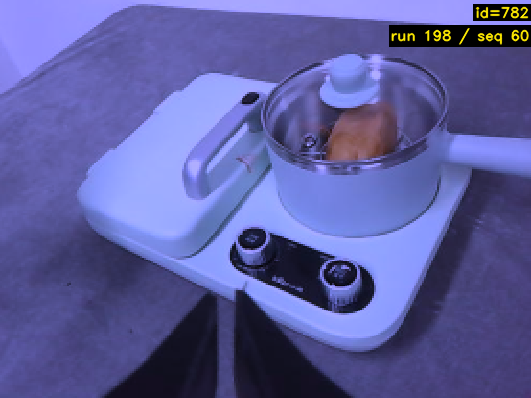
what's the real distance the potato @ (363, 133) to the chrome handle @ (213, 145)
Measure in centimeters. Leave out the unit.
14.0
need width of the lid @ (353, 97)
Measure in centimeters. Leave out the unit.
10.0
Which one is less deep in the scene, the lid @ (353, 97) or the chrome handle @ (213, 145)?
lid
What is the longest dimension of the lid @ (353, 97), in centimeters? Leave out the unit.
15.3
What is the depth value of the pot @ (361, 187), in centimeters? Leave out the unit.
38.9
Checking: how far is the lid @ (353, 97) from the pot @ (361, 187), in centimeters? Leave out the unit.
7.5
